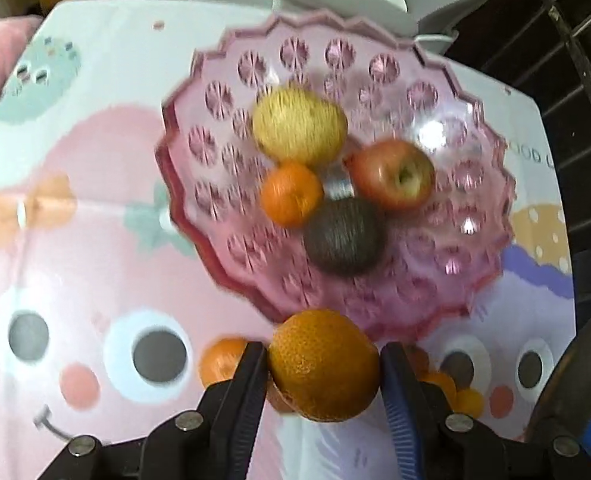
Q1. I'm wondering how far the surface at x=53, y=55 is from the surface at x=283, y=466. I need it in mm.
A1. 446 mm

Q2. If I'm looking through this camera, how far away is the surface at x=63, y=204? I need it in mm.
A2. 256 mm

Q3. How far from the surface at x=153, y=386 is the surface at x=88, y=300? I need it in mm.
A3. 81 mm

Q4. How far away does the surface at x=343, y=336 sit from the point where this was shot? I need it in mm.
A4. 115 mm

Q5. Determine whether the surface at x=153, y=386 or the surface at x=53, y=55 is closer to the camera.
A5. The surface at x=153, y=386

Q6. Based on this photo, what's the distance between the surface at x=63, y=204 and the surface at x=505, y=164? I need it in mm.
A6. 449 mm

